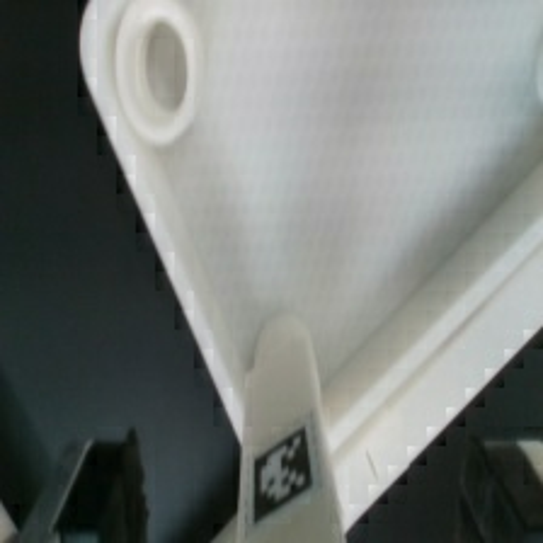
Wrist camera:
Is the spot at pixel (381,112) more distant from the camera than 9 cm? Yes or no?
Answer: Yes.
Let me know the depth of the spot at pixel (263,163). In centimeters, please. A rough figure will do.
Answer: 19 cm.
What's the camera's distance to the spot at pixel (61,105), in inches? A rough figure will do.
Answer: 7 in.
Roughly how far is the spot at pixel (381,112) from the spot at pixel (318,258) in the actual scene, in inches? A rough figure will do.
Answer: 2 in.
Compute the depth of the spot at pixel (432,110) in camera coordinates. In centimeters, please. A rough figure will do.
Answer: 19 cm.
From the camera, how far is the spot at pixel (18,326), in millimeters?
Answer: 205 mm.
